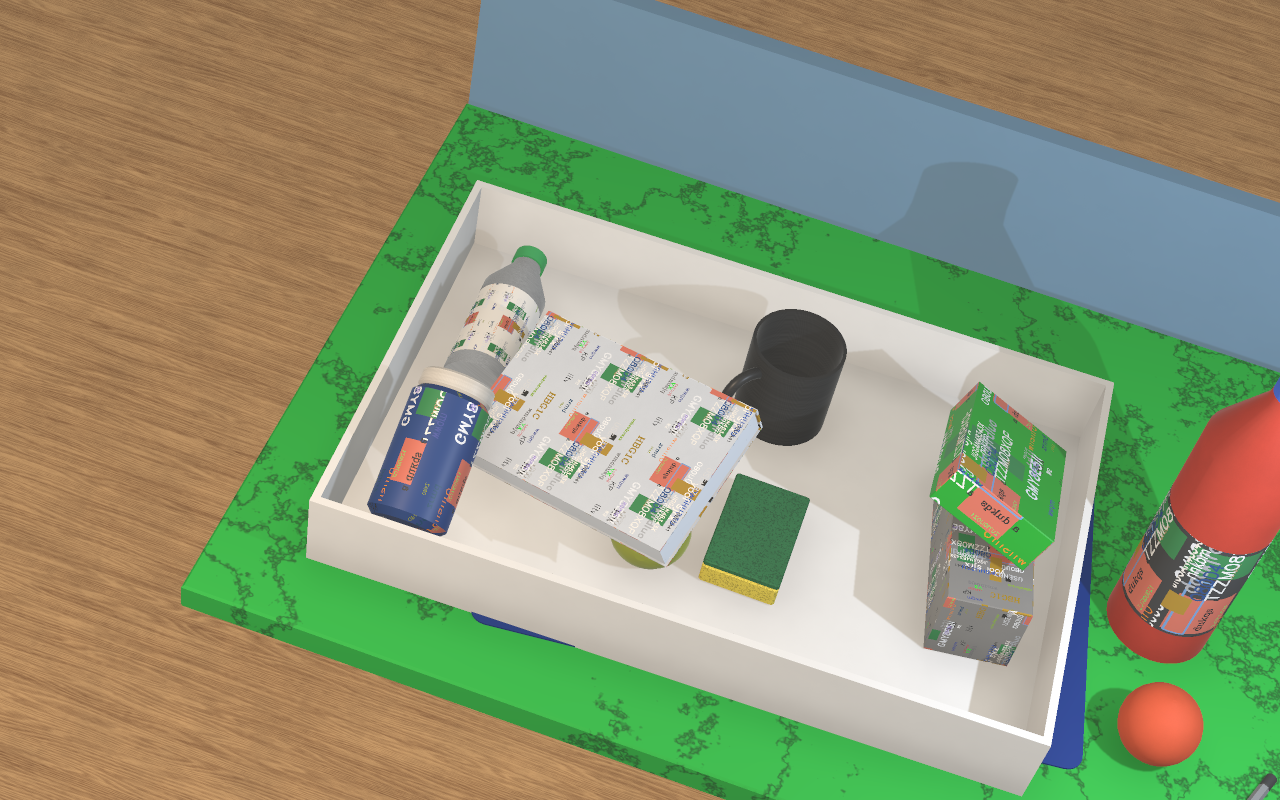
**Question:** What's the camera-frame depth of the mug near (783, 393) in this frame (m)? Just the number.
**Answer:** 1.8

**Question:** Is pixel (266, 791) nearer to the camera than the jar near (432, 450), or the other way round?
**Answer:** jar near (432, 450)

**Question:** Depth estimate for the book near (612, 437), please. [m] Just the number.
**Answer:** 1.7

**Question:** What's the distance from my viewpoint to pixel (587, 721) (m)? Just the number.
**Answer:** 1.6

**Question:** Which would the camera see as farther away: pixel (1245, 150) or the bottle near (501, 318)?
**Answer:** pixel (1245, 150)

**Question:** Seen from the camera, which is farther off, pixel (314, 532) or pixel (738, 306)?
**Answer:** pixel (738, 306)

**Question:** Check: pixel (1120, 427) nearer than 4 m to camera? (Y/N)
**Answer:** Y

